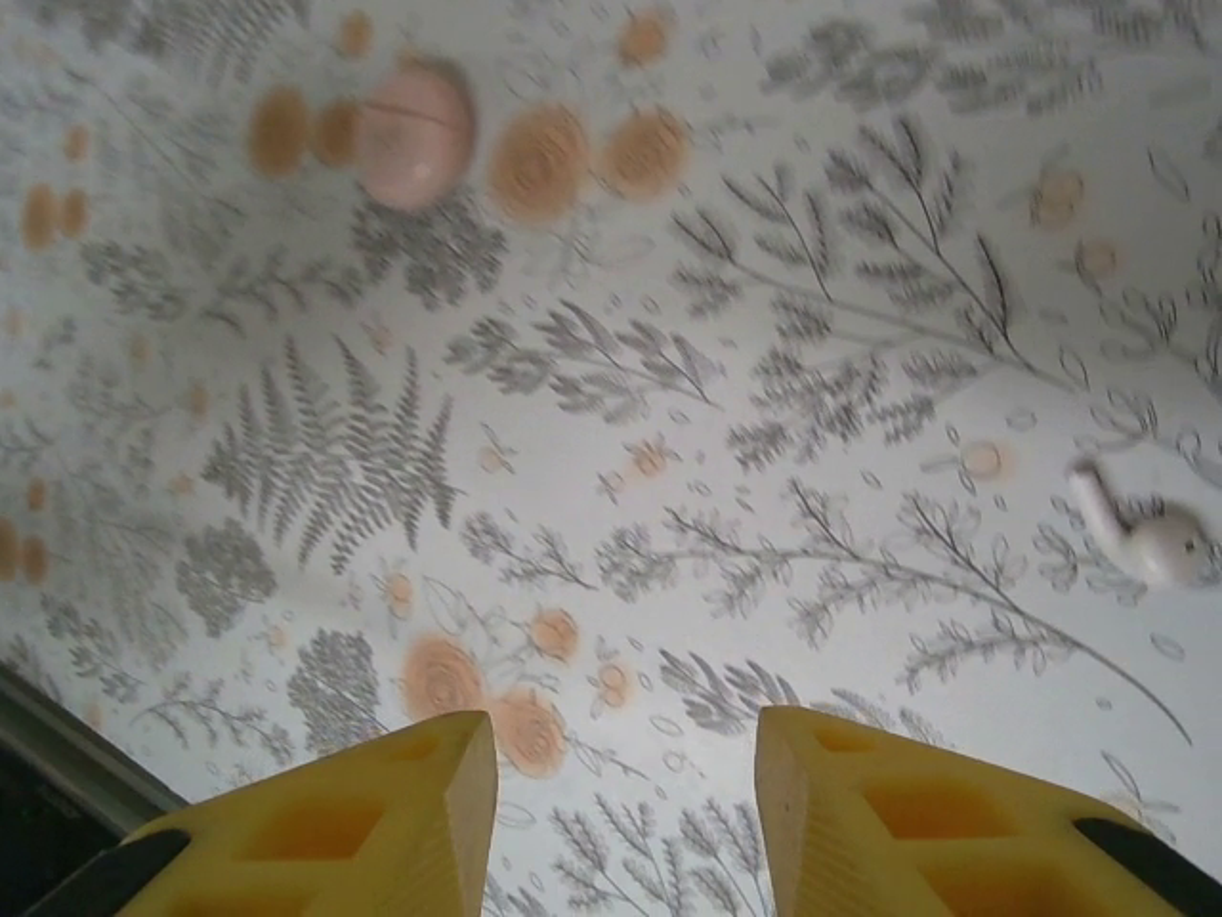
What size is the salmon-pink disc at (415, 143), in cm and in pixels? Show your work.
Real size ≈ 5.0 cm
Opposite edges: (415, 65), (415, 209)
Size in the image = 209 - 65 = 144 px
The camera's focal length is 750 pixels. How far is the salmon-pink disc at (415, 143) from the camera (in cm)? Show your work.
Depth = focal length · real size / size in the image = 750 · 5.0 / 144 = 26.0 cm
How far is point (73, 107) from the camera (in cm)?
41.4
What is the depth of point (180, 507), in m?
0.364
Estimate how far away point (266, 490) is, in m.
0.332
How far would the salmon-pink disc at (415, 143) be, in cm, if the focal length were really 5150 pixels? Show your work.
Depth = focal length · real size / size in the image = 5150 · 5.0 / 144 = 178.8 cm
